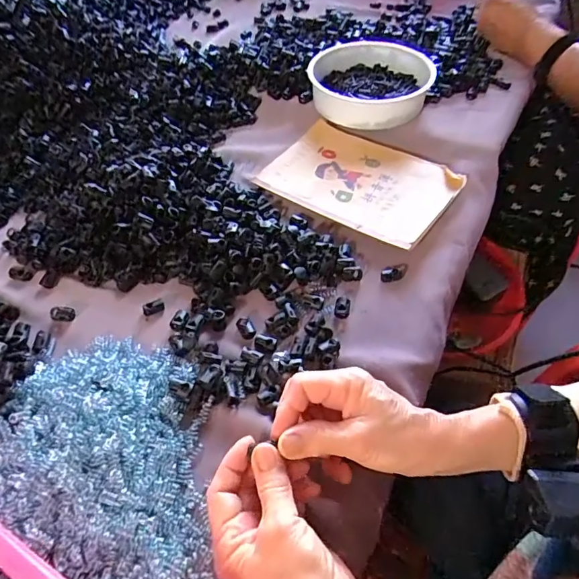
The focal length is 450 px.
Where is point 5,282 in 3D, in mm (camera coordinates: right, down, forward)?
(-289, -7, 454)

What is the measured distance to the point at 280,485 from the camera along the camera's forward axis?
27.9 cm

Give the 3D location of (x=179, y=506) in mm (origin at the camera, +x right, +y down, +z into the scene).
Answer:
(-78, 154, 317)

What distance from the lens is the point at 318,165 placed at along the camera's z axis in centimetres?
55.0

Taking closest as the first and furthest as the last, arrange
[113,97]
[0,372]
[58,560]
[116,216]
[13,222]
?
[58,560] → [0,372] → [116,216] → [13,222] → [113,97]

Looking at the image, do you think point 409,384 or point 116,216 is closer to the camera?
point 409,384

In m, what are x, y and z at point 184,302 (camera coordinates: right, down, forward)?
(-0.102, 0.012, 0.436)

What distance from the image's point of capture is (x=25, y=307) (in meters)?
0.435

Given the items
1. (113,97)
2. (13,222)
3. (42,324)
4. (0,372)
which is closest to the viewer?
(0,372)

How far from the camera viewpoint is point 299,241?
45.0 centimetres

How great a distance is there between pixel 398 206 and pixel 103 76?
445mm

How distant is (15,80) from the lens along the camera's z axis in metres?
0.577

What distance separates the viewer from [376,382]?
0.306m

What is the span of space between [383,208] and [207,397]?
0.282 metres

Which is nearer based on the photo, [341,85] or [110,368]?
[110,368]

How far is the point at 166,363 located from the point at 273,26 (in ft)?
1.982

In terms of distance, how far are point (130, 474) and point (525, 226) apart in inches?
28.81

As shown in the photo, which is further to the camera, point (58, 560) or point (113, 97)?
point (113, 97)

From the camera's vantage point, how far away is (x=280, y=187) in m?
0.525

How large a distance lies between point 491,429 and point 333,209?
0.285 metres

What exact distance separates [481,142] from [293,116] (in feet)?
0.833

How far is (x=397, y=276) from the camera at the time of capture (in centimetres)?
44.9

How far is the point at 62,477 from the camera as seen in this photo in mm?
315
